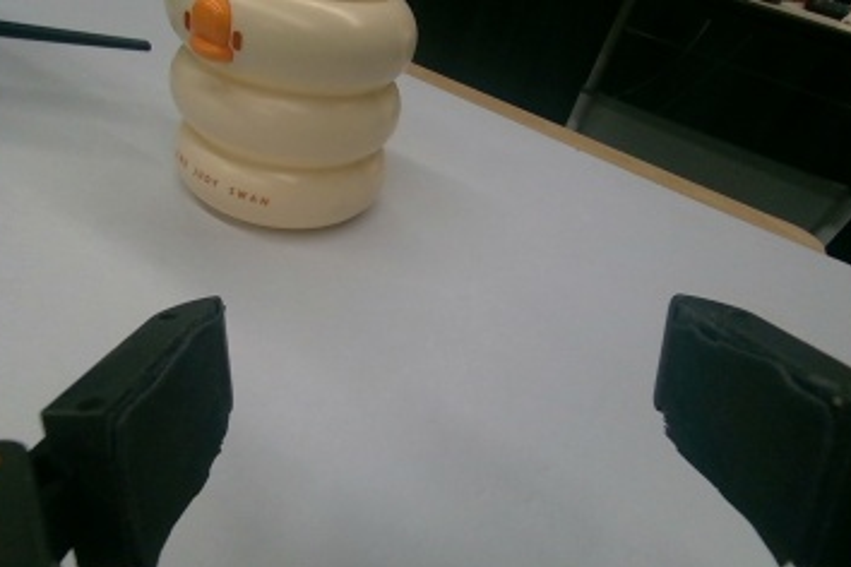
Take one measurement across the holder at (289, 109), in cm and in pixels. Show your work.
Actual span ≈ 9.2 cm
Edge pixels: (181, 115), (397, 115)
Span in the image = 397 − 181 = 216 px
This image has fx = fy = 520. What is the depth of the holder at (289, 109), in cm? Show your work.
Depth = focal length × actual span ÷ span in the image = 520 × 9.2 ÷ 216 = 22.1 cm
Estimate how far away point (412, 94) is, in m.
0.425
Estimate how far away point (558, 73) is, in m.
1.764
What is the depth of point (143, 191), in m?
0.247
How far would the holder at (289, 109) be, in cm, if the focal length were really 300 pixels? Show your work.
Depth = focal length × actual span ÷ span in the image = 300 × 9.2 ÷ 216 = 12.8 cm
